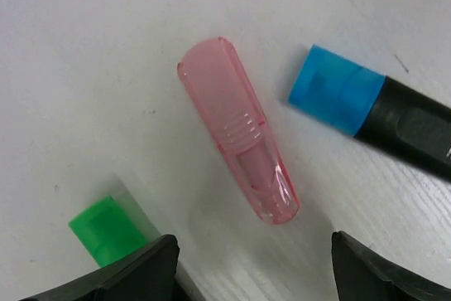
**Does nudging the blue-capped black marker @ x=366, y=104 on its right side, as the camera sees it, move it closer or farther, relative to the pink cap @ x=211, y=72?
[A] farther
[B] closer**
[B] closer

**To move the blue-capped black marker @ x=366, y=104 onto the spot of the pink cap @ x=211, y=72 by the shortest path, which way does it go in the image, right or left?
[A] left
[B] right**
[A] left

